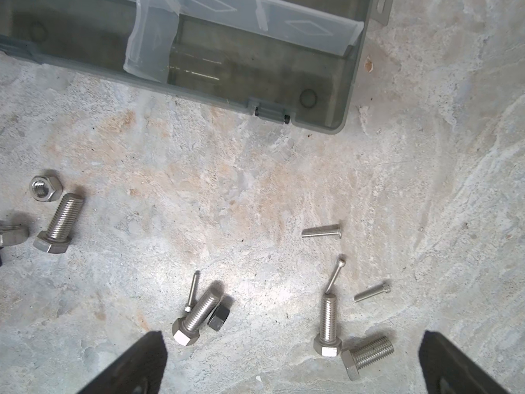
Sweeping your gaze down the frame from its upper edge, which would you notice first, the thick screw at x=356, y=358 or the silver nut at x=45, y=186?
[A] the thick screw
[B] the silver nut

[B] the silver nut

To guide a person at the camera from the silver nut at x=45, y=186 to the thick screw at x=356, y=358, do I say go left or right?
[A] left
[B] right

[B] right

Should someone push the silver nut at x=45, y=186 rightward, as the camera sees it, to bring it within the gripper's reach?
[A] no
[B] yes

[B] yes

